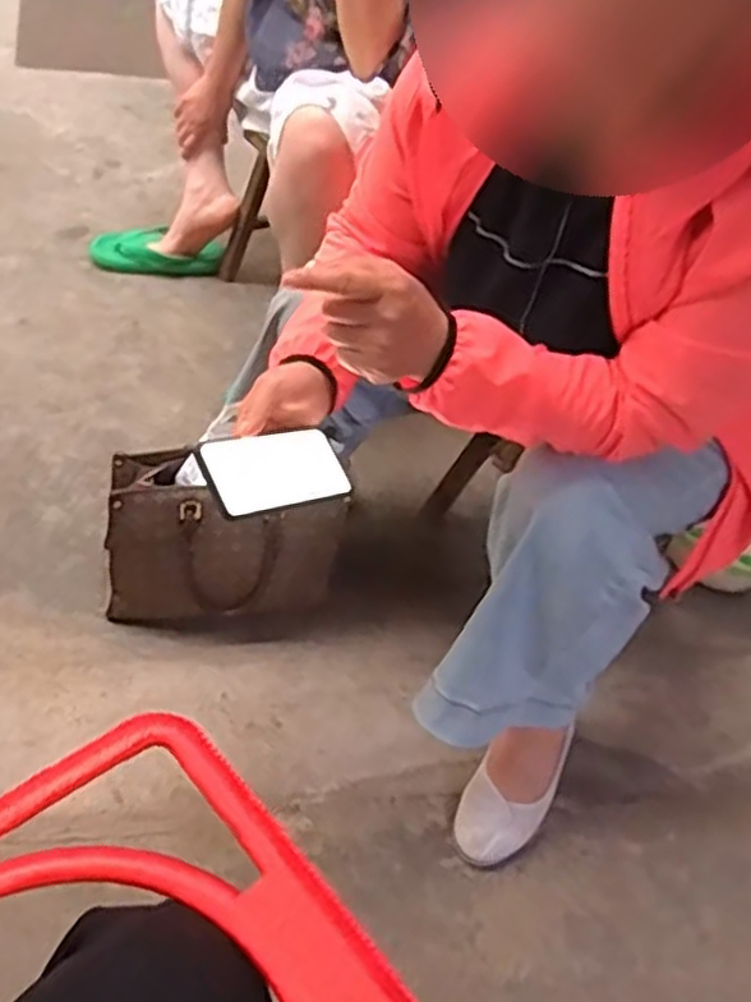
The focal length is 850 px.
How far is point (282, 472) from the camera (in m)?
0.78
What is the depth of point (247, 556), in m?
1.06
